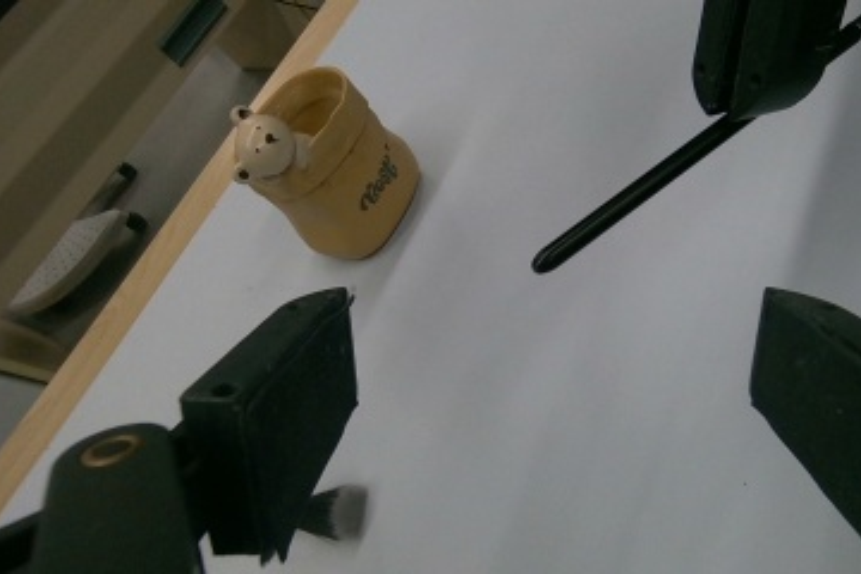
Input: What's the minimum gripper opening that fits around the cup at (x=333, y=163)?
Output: 70 millimeters
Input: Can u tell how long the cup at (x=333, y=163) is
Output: 102 millimeters
